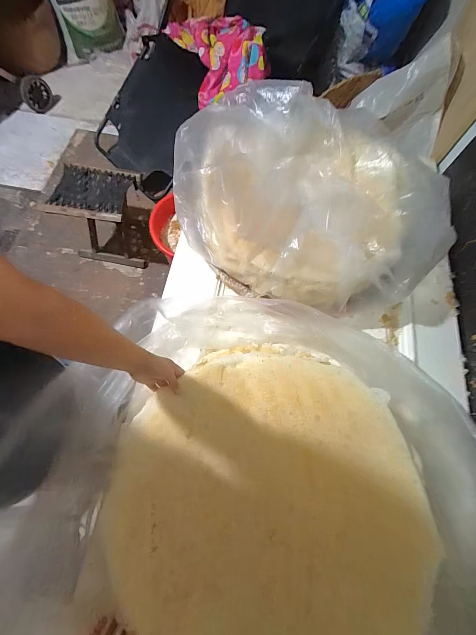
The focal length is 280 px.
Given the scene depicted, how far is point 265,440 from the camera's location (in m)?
0.519

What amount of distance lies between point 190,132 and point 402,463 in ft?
2.866

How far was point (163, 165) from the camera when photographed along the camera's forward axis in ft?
4.311

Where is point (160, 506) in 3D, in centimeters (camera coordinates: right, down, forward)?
(-13.6, 33.4, 48.7)

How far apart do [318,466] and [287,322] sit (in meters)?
0.307

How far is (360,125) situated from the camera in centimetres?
76.7

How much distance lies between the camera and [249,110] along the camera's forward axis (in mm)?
751

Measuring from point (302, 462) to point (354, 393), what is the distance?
158 mm

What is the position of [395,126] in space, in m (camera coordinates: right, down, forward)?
(0.566, -0.688, 0.995)

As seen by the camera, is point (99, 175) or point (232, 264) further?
point (99, 175)

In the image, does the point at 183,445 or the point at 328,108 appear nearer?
the point at 183,445

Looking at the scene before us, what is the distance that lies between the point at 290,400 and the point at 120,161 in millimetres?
1442

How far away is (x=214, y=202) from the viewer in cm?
65.5

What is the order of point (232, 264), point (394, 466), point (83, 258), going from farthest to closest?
point (83, 258), point (232, 264), point (394, 466)

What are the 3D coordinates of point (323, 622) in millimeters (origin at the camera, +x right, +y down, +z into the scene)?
(135, 481, 436)

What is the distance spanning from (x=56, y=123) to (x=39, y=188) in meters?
0.438

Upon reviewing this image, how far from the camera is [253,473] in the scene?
1.653ft

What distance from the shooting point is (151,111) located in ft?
4.440

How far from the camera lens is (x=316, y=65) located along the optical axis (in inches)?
55.37

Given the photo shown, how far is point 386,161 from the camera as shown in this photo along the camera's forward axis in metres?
0.690

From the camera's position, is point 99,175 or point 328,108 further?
point 99,175

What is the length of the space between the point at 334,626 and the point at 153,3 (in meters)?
2.451

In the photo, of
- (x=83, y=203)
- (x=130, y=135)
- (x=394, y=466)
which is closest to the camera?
(x=394, y=466)
